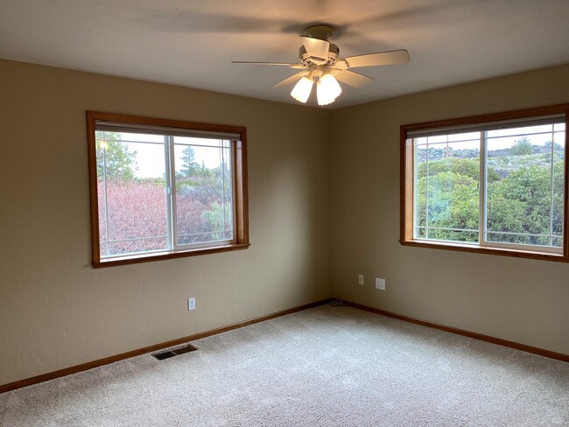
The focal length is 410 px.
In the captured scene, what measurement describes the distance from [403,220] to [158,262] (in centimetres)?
247

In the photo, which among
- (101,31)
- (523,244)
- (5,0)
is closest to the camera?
(5,0)

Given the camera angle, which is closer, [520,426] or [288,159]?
[520,426]

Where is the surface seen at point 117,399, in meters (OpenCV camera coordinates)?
(-1.13, 1.26, 2.77)

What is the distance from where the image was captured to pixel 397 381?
9.71ft

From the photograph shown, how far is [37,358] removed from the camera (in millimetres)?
2996

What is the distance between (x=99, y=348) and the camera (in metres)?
3.29

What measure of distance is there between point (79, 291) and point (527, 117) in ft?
12.7

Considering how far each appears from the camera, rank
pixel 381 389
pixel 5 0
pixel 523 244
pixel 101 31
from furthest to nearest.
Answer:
pixel 523 244
pixel 381 389
pixel 101 31
pixel 5 0

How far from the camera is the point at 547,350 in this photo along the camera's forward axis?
333 cm

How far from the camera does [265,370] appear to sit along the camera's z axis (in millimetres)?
3164

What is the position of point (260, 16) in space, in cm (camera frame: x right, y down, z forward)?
(-13, -106, 219)

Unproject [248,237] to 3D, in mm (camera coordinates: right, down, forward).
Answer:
(-375, 249, 4211)

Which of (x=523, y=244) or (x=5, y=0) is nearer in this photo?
(x=5, y=0)

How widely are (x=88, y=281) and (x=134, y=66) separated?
1703 mm

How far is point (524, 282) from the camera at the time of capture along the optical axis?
3.43 meters

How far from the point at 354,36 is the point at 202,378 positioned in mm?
2600

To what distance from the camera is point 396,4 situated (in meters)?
2.07

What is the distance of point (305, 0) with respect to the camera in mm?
2000

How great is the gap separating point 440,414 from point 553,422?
0.64 meters

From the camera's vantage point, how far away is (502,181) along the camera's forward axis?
3631 millimetres

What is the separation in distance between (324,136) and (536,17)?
2802 mm
